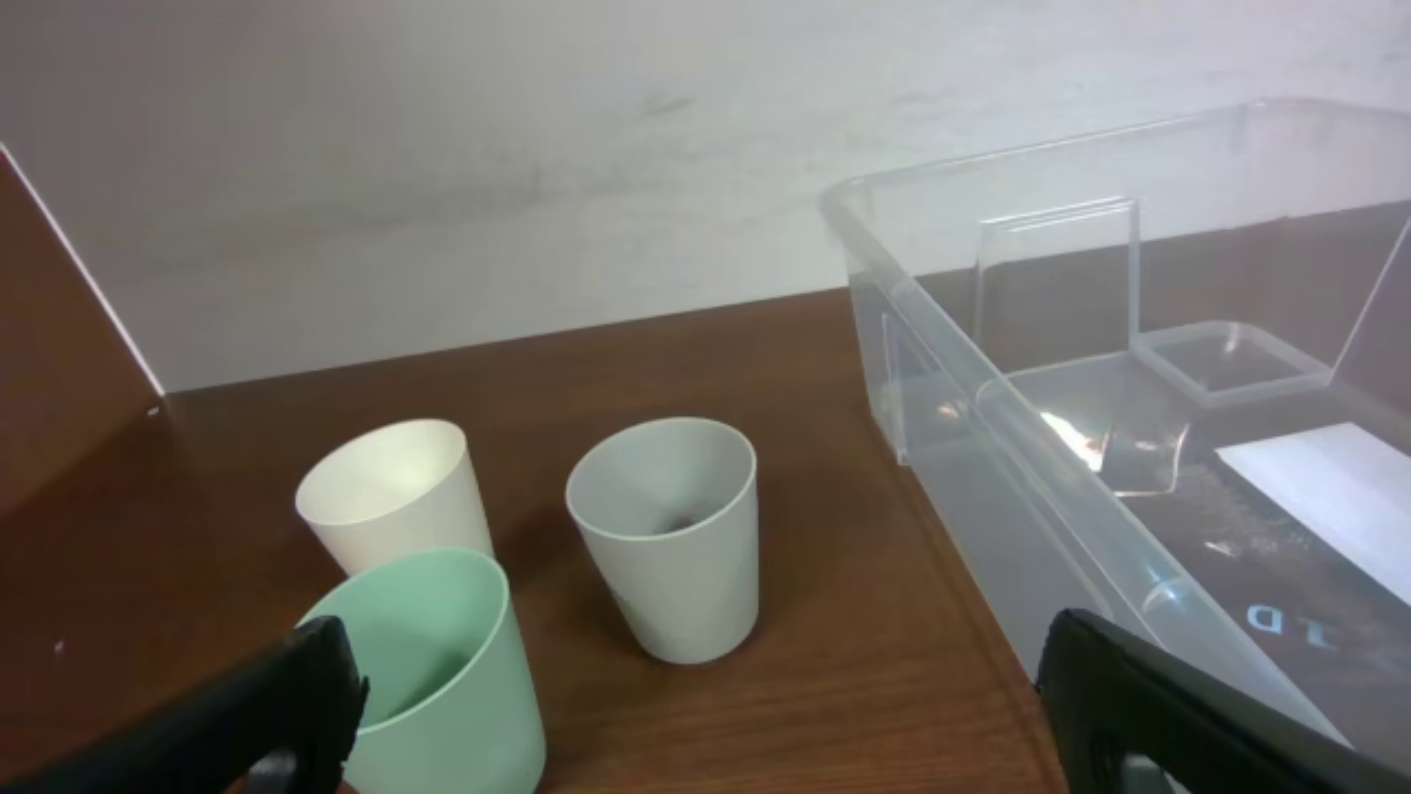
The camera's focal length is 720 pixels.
- If the mint green plastic cup @ x=453, y=728 were slid sideways to the nearer side edge of the photo, which edge would it reach, left or right?
= left
- If someone denied that the mint green plastic cup @ x=453, y=728 is nearer the camera than the white cup @ x=664, y=508, would they be right or wrong?
= wrong
- Would it be wrong to say the part of the container @ x=1129, y=285 is in the right half of the picture?
= no
- If the mint green plastic cup @ x=453, y=728 were slid straight up to the top edge of the photo, would it still be in the left half?
= yes
